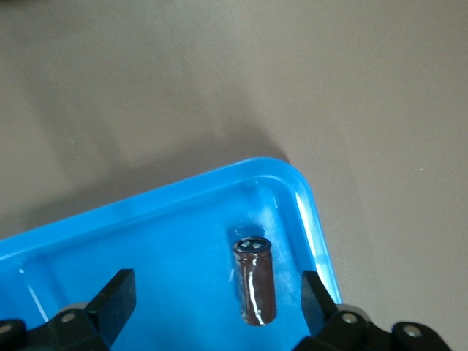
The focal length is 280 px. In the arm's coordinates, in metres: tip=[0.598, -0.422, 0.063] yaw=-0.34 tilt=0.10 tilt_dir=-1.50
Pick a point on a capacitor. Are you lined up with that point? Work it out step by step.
Capacitor: pixel (254, 279)
Going straight down, the gripper lands at: (220, 240)
Error right in the image ≈ 0.025 m
Error up in the image ≈ -0.021 m
Image right, in the arm's axes = (cos(yaw), sin(yaw)) = (cos(-0.34), sin(-0.34)) = (0.943, -0.333)
Image up, in the arm's axes = (-sin(yaw), cos(yaw)) = (0.333, 0.943)
Move = error right · image right + error up · image up = 0.025 · (0.943, -0.333) + (-0.021) · (0.333, 0.943) = (0.017, -0.028) m
Target = tip + move = (0.598, -0.422) + (0.017, -0.028) = (0.615, -0.450) m
Length of the move = √(0.017² + (-0.028)²) = 0.033 m
Lined up (within 0.02 m)? 0.033 ≥ 0.02, so no
